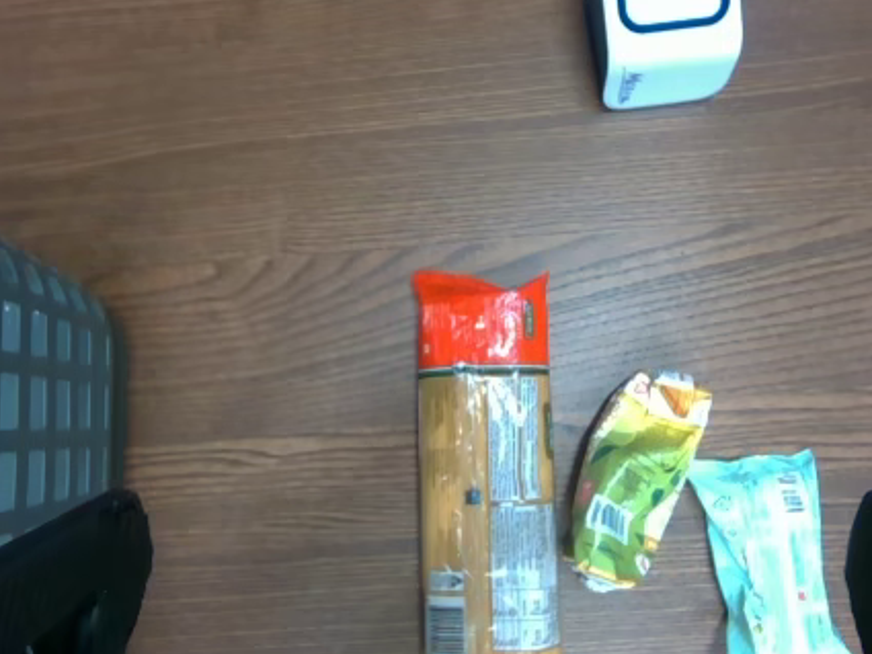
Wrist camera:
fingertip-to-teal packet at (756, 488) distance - 37 cm.
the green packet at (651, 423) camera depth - 41 cm.
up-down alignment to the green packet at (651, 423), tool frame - 18 cm down.
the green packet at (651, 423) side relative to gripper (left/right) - Right.
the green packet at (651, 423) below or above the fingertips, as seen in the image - Above.
